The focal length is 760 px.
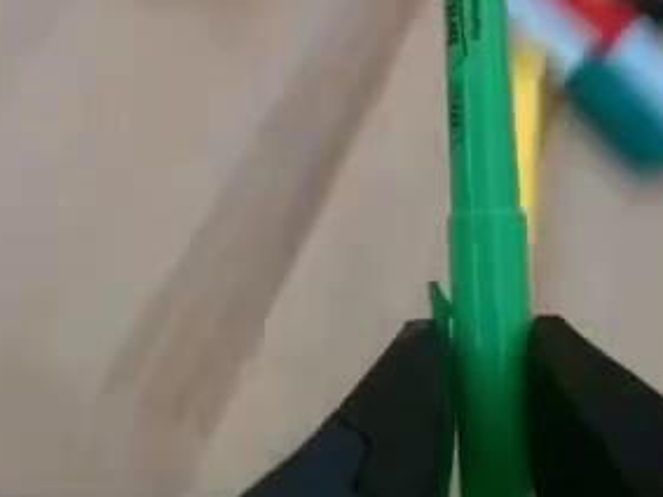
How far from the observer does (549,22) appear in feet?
0.69

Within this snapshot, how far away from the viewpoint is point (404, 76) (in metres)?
0.21

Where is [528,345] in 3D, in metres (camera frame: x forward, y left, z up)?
(0.095, -0.025, -0.012)

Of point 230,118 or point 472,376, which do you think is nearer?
point 472,376

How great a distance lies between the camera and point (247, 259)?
0.622 feet

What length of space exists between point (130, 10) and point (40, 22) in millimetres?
25

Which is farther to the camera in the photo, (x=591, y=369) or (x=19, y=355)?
(x=19, y=355)

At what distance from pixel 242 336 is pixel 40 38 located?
106mm

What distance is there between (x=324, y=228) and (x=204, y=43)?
0.221 ft

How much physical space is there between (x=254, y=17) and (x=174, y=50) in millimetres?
25

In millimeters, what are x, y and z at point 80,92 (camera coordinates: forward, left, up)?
(209, 67, 42)

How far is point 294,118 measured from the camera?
8.13 inches

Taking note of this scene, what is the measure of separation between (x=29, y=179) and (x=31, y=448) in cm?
6.8

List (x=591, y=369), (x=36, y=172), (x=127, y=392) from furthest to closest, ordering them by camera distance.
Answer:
1. (x=36, y=172)
2. (x=127, y=392)
3. (x=591, y=369)

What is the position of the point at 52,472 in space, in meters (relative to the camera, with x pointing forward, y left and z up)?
(0.170, 0.059, -0.048)

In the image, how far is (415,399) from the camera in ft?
0.26

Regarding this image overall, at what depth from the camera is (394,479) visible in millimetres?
62

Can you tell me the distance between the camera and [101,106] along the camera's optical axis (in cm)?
20.8

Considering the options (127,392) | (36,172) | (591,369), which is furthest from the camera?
(36,172)

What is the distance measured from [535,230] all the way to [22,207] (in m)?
0.13

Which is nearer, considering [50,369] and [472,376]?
[472,376]

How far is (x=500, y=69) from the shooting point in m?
0.11

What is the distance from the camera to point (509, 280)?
3.82 inches
